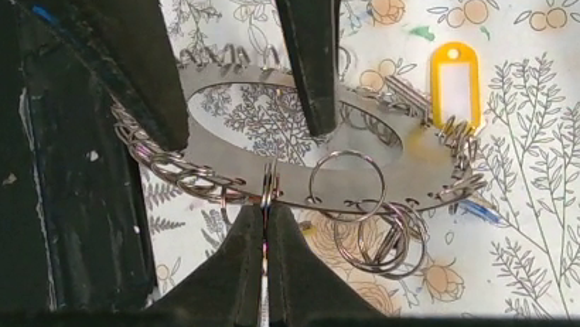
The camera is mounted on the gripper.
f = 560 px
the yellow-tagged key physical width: 0.023 m
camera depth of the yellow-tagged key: 0.274 m
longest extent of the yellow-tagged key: 0.039 m
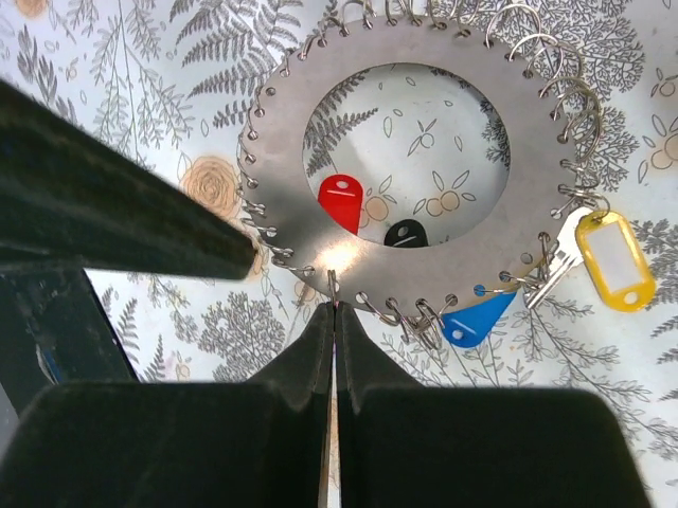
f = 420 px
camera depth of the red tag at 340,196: 0.206 m
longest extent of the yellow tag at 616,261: 0.048 m
